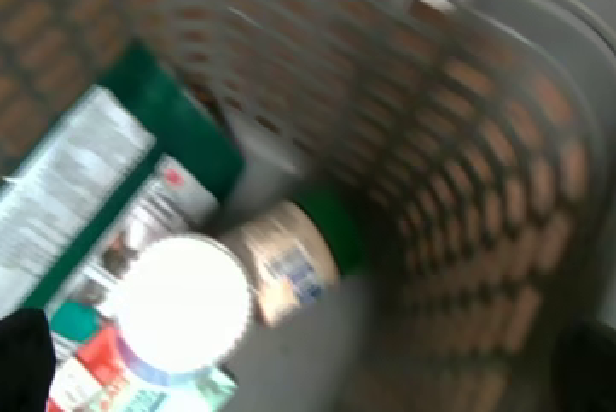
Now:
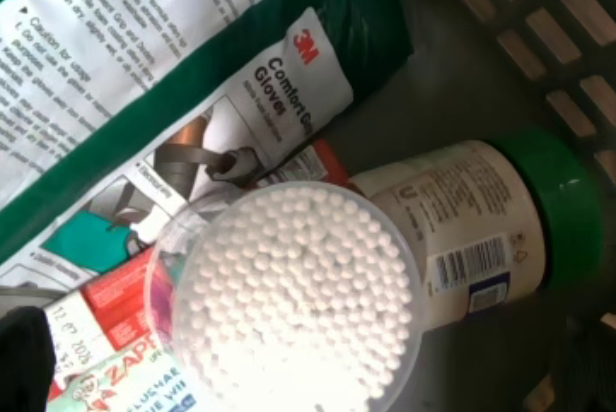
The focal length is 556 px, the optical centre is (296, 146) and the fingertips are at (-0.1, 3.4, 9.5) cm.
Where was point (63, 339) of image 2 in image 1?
[68, 384]
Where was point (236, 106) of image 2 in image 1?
[142, 220]
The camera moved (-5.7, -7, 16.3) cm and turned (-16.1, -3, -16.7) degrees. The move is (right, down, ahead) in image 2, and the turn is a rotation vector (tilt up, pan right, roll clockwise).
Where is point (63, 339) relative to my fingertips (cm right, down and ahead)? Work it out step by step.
Same point in image 1: (68, 384)
Lens distortion: small
With the camera's turn undone = (68, 384) rotated by (16.1, 3, 16.7) degrees = (81, 150)
Disparity in y = 150 - 339 = -189 px
Pixels from centre = 150 - 146 = 4 px
Depth = (focal length * move down - pixels from centre * move ahead) / disparity = (556 * (-7) - 4 * 16.3) / (-189) = (-3892 - 65.2) / (-189) = -3957.2 / (-189) = 20.9 cm
Right of the camera = (x - centre x) * depth / focal length = (63 - 296) * 20.9 / 556 = -8.8 cm
Down from the camera = (y - centre y) * depth / focal length = (339 - 146) * 20.9 / 556 = 7.3 cm
Offset = (right, down, depth) - fingertips = (-8.8, 7.3, 20.9) - (-0.1, 3.4, 9.5) = (-8.7, 3.9, 11.4) cm
Between the fingers? no
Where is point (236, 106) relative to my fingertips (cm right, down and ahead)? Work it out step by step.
Same point in image 1: (142, 220)
Lens distortion: small
With the camera's turn undone = (142, 220) rotated by (16.1, 3, 16.7) degrees = (179, 22)
Disparity in y = 22 - 106 = -84 px
Pixels from centre = 22 - 146 = -124 px
Depth = (focal length * move down - pixels from centre * move ahead) / disparity = (556 * (-7) - (-124) * 16.3) / (-84) = (-3892 - (-2021.2)) / (-84) = -1870.8 / (-84) = 22.3 cm
Right of the camera = (x - centre x) * depth / focal length = (236 - 296) * 22.3 / 556 = -2.4 cm
Down from the camera = (y - centre y) * depth / focal length = (106 - 146) * 22.3 / 556 = -1.6 cm
Offset = (right, down, depth) - fingertips = (-2.4, -1.6, 22.3) - (-0.1, 3.4, 9.5) = (-2.3, -5.0, 12.8) cm
Between the fingers? no
